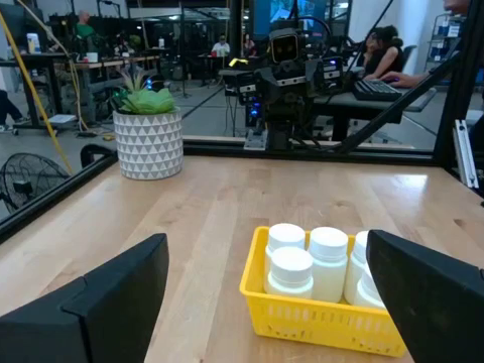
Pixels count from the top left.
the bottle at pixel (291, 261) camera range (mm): 282
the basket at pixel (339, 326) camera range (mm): 271
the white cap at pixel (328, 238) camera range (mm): 317
